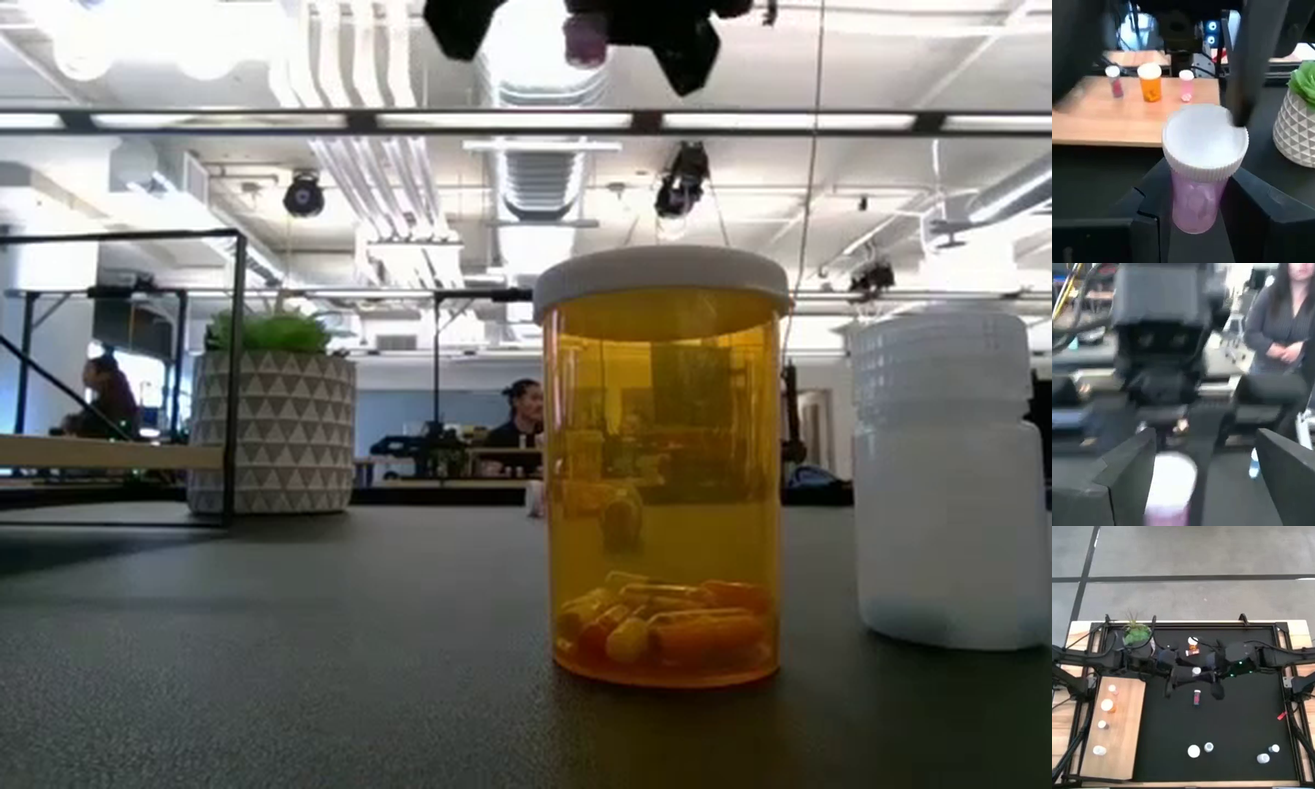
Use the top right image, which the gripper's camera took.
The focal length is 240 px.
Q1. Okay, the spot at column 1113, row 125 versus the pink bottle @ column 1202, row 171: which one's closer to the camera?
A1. the pink bottle @ column 1202, row 171

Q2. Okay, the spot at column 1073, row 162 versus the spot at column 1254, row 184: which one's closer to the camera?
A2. the spot at column 1254, row 184

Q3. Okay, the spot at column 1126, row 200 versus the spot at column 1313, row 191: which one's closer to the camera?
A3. the spot at column 1126, row 200

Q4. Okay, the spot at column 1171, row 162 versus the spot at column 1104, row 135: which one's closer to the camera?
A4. the spot at column 1171, row 162

